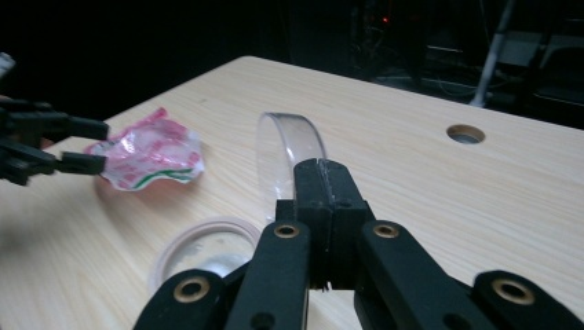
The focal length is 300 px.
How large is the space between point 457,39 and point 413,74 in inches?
18.44

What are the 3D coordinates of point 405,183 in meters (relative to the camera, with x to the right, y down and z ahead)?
(0.137, 0.023, 0.359)

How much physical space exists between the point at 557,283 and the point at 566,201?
112 mm

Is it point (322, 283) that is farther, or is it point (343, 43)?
point (343, 43)

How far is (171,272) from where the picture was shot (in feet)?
0.671

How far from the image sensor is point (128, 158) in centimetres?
38.2

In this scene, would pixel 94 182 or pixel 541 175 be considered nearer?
pixel 541 175

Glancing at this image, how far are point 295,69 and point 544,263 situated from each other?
1.777 ft

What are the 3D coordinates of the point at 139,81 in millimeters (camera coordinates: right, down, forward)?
(-602, -330, 1182)

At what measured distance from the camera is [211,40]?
57.60 inches

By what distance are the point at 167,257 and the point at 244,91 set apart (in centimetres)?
45.1

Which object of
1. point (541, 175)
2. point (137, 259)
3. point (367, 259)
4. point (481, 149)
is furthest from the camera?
point (481, 149)

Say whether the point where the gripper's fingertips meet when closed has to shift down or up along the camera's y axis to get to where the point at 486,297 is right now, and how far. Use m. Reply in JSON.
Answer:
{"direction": "down", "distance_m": 0.018}

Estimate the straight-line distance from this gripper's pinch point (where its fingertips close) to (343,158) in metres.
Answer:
0.301

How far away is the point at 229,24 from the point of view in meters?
1.549

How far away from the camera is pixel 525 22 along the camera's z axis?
1.303 metres

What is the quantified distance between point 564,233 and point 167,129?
1.609 ft

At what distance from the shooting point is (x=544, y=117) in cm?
93.0

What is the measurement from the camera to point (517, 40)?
1.335 m

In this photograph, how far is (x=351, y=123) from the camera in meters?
0.472

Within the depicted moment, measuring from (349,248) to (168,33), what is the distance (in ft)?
4.638

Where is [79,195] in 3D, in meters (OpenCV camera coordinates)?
(-0.288, 0.043, 0.403)

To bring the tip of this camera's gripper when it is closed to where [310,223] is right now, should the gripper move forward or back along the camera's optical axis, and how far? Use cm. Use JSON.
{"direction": "back", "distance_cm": 3.1}

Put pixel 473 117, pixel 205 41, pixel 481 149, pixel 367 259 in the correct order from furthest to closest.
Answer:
pixel 205 41 → pixel 473 117 → pixel 481 149 → pixel 367 259

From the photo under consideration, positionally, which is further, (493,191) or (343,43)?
(343,43)

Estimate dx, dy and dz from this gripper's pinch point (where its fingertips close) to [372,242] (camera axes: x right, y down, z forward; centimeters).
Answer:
(1.0, 1.1, -4.4)

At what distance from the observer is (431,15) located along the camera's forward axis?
148.9cm
